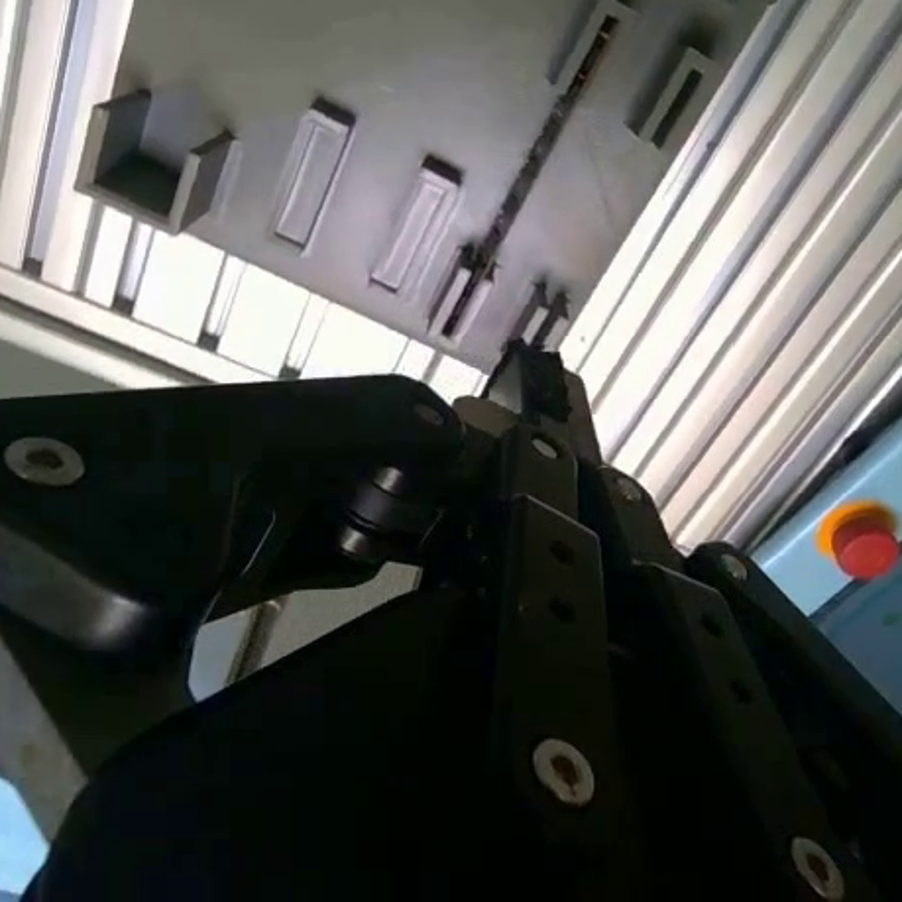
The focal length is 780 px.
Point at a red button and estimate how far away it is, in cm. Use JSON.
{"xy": [863, 547], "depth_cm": 36.1}
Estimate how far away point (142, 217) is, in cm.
28.6
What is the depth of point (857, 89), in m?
0.305
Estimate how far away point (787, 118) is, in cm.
31.1
